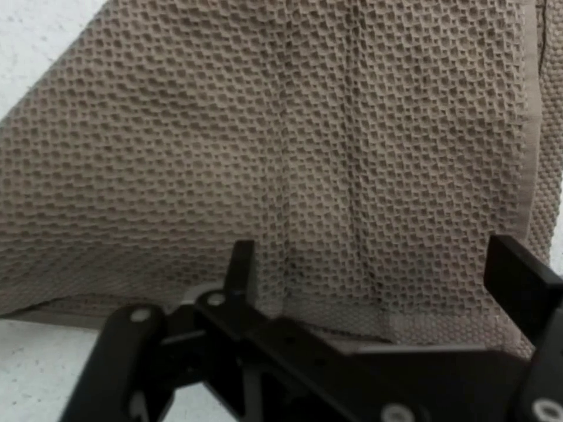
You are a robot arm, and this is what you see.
Input: Does the spot at 186,329 appear closer to the camera than the spot at 53,21 in this picture?
Output: Yes
Input: What's the distance from my viewpoint to the spot at 142,102?
Output: 17.4 cm
Input: Who's closer to the camera, the spot at 162,283 or the spot at 67,385?
Output: The spot at 162,283
Input: is the spot at 16,36 further away than 43 cm from cam
Output: No
Input: How far apart are the spot at 418,59 and the spot at 186,329 in real space, point to point?
Output: 14.3 cm
Input: From the viewpoint of this shot, is the spot at 418,59 under 30 cm away?
Output: Yes
